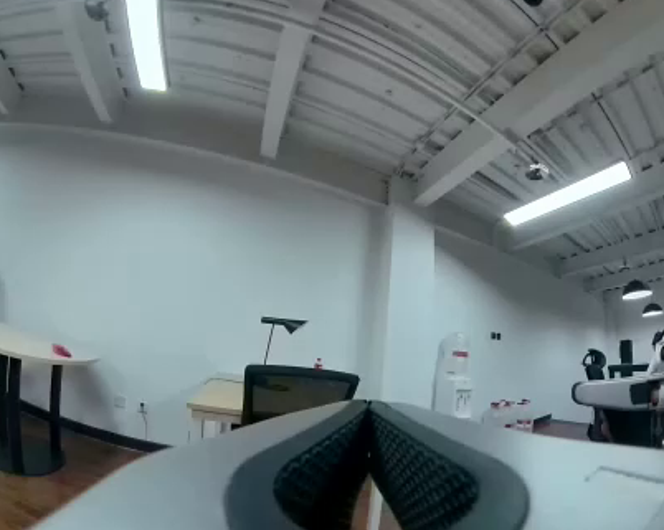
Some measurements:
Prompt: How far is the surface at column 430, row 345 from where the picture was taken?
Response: The camera is 7.3 ft from the surface at column 430, row 345.

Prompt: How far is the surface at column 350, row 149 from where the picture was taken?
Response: The camera is 8.1 ft from the surface at column 350, row 149.

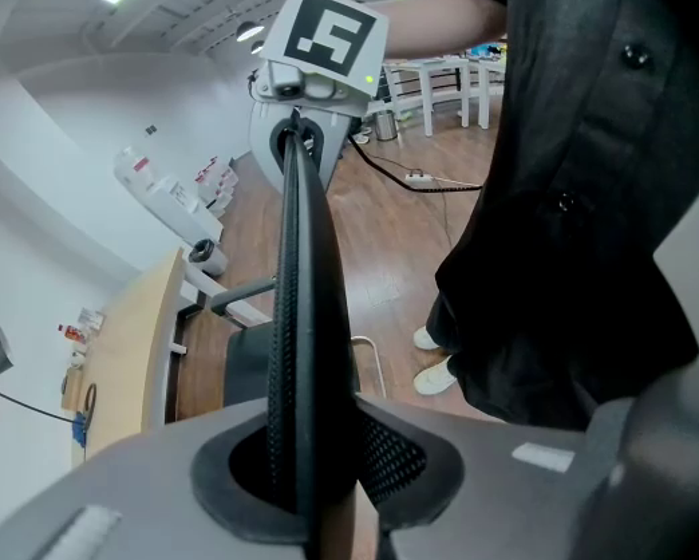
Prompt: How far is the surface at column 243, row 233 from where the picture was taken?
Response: The camera is 6.2 ft from the surface at column 243, row 233.

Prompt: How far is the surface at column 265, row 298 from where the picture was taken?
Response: The camera is 4.4 ft from the surface at column 265, row 298.

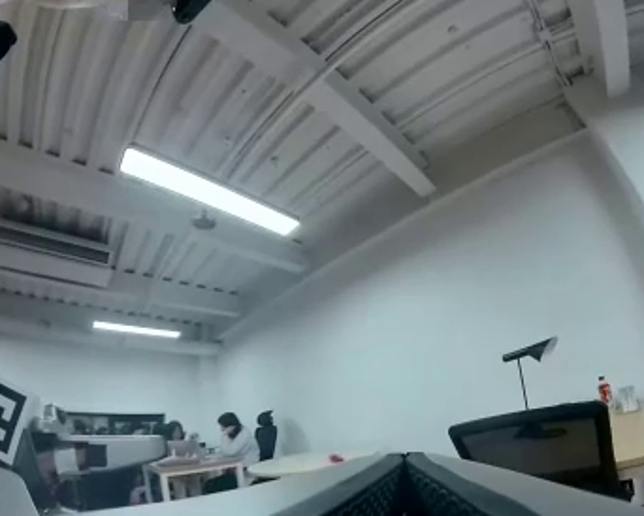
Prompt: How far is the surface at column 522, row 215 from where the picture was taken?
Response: The camera is 5.7 ft from the surface at column 522, row 215.

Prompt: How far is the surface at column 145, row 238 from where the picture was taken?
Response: The camera is 10.4 ft from the surface at column 145, row 238.

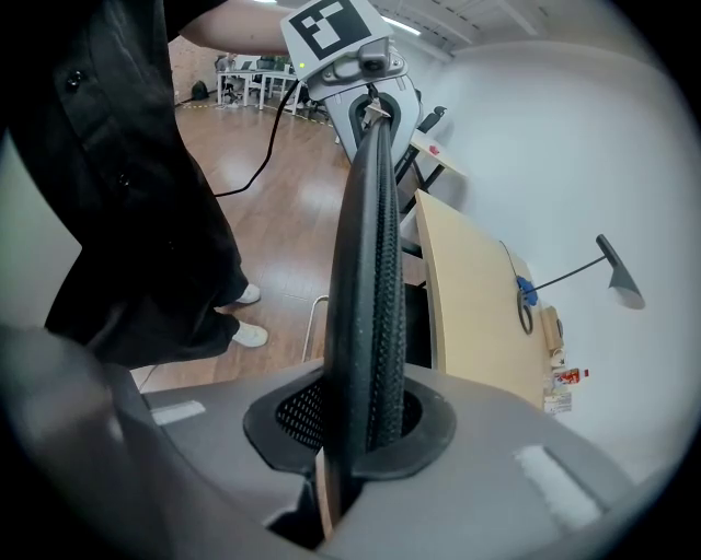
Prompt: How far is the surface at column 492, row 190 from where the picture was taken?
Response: The camera is 3.9 ft from the surface at column 492, row 190.

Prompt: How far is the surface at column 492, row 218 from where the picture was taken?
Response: The camera is 3.9 ft from the surface at column 492, row 218.

